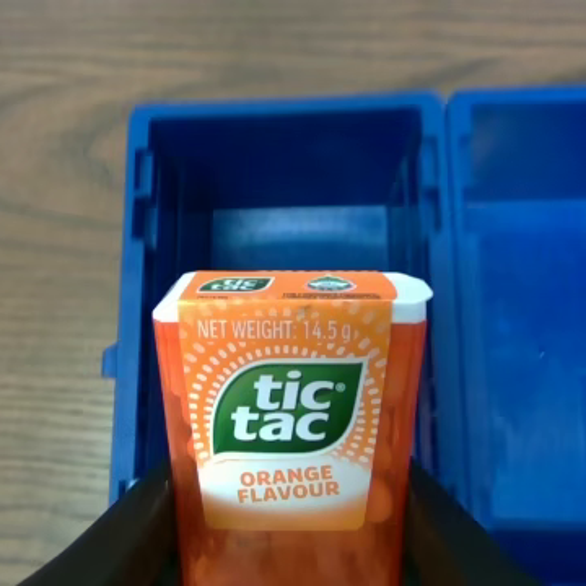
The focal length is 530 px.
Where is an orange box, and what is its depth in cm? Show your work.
Location: (293, 347)
Opposite edges: (168, 428), (412, 428)
Span in pixels = 412 - 168 = 244 px
Physical span ≈ 3.4 cm
Depth = focal length · physical span / span in pixels = 530 · 3.4 / 244 = 7.4 cm
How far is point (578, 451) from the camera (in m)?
0.208
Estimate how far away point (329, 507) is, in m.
0.073
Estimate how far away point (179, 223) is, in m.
0.193
